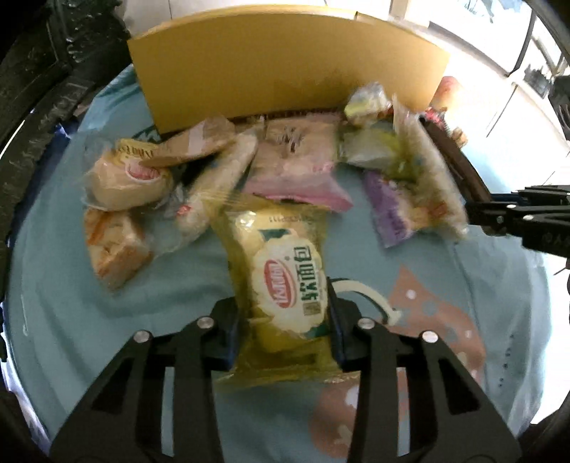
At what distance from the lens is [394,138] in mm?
159

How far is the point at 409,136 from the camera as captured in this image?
14.4 centimetres

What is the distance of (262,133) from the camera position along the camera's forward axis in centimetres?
16.8

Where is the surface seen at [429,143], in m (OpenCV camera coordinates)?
(0.116, -0.066, 0.137)

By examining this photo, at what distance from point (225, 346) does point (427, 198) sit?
0.170m

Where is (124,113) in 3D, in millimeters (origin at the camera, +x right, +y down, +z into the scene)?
(-246, -175, 237)

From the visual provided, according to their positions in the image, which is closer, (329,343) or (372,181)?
(329,343)

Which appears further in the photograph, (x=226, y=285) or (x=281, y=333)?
(x=226, y=285)

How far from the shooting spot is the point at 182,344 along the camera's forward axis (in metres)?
0.062

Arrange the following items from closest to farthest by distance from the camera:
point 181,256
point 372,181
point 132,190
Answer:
point 132,190 → point 181,256 → point 372,181

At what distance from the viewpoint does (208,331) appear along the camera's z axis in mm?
71

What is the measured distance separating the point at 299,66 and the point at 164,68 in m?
0.114

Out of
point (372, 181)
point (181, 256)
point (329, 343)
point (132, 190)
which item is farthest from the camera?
point (372, 181)

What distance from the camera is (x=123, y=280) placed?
0.411 ft

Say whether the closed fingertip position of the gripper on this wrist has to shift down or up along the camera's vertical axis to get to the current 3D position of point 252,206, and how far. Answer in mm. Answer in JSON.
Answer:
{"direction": "up", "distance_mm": 44}

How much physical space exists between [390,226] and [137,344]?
16.6 cm

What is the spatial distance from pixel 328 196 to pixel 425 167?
8.4cm

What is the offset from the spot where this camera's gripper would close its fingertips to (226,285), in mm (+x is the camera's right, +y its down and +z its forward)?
(-37, 3, 3)

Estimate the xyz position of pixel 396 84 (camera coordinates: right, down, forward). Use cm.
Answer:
(12.2, -15.4, 17.6)

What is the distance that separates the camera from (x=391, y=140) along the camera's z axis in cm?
16.0

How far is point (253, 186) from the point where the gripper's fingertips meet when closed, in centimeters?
6.9

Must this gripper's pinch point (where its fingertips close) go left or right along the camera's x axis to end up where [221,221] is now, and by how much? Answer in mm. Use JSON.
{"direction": "left", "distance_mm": 30}

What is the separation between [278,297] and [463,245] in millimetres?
183

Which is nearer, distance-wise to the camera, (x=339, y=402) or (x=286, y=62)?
(x=339, y=402)

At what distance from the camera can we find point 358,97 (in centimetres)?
15.7

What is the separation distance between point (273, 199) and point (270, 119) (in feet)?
0.278

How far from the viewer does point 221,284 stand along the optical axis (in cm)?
13.4
